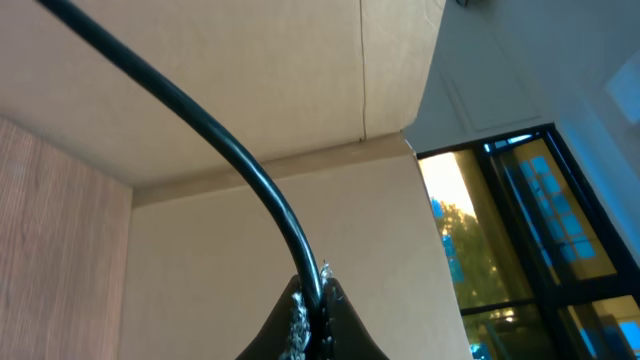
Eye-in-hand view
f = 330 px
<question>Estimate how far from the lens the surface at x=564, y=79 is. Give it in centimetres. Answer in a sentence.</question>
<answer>In this image, the depth of the surface at x=564, y=79 is roughly 254.1 centimetres.</answer>
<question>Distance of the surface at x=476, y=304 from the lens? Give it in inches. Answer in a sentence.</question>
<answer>The distance from the camera to the surface at x=476, y=304 is 89.7 inches.</answer>
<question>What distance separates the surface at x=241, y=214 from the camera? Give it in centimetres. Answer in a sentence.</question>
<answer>Measured from the camera, the surface at x=241, y=214 is 83.5 centimetres away.</answer>
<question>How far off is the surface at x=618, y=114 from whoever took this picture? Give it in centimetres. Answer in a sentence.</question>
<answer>From the viewpoint of this photo, the surface at x=618, y=114 is 234.9 centimetres away.</answer>
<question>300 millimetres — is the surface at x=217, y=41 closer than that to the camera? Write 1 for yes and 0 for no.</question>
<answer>0</answer>
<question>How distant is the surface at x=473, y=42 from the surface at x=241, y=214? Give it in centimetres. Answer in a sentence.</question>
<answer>Measured in 3D, the distance from the surface at x=241, y=214 to the surface at x=473, y=42 is 287.2 centimetres.</answer>
